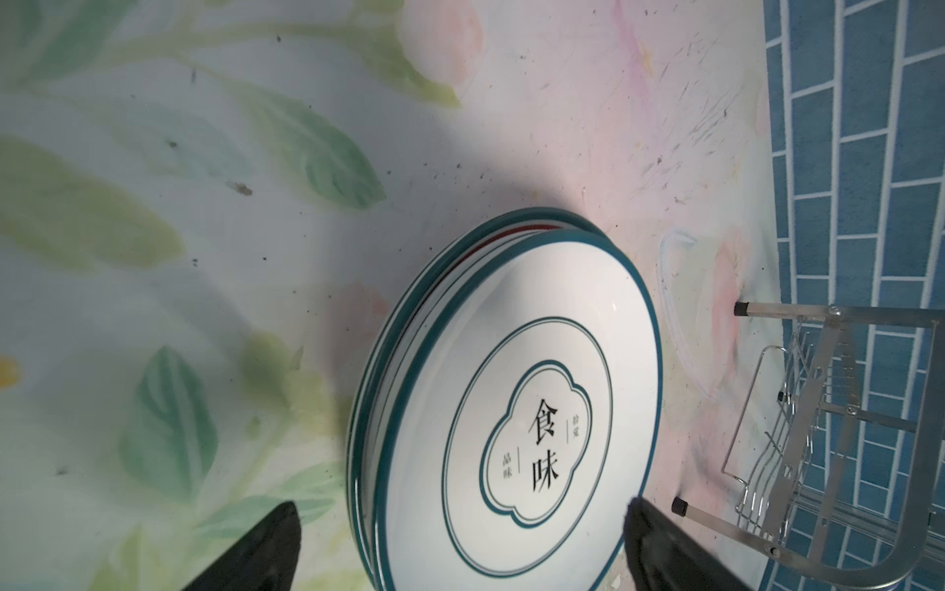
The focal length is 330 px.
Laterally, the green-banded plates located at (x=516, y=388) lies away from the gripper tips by 2.5 cm to the right.
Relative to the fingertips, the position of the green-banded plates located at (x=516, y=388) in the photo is higher.
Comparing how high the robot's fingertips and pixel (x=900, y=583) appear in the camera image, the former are higher.
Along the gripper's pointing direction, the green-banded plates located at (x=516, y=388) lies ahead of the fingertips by 6.1 cm.
